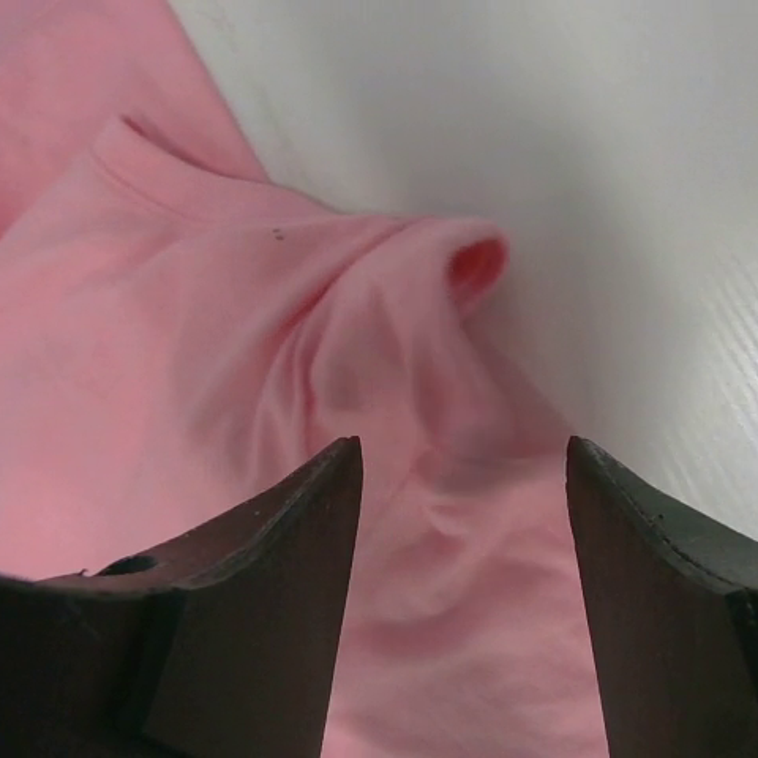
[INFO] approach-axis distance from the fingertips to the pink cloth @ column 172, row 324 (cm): 7
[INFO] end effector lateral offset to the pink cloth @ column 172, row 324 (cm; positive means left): +10
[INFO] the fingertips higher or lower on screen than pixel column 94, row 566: higher
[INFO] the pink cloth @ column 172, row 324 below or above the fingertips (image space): above
